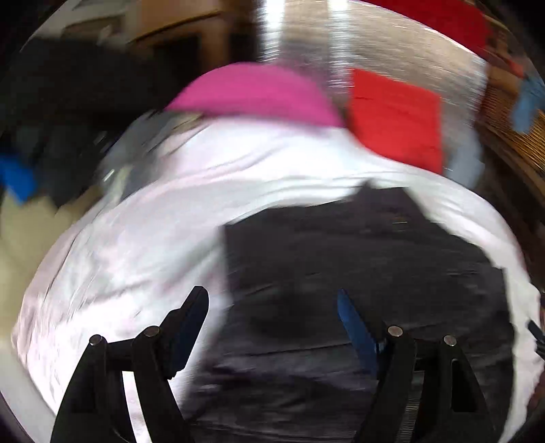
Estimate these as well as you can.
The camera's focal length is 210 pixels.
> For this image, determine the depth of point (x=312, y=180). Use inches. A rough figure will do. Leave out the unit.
15
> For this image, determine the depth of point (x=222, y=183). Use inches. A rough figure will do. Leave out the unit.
15
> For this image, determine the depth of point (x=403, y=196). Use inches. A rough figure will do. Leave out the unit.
13
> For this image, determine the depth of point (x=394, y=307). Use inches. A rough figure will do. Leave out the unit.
8
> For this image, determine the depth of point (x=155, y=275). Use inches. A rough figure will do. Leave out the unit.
9
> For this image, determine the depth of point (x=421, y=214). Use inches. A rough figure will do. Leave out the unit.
12
